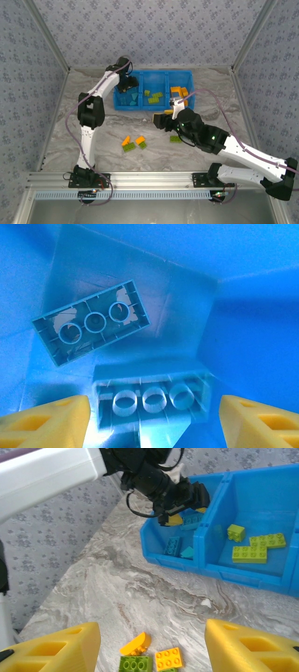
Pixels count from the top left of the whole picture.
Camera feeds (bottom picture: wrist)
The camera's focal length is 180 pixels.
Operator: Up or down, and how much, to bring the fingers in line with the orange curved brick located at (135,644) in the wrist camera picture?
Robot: Down 233 mm.
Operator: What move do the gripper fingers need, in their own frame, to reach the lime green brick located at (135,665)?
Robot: Left 28 mm, then down 258 mm, then forward 159 mm.
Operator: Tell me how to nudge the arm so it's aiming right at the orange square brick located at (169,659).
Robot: Right 34 mm, then down 231 mm.
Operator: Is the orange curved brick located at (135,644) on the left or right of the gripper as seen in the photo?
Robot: Left.
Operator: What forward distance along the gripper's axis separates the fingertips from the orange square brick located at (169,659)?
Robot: 152 mm.
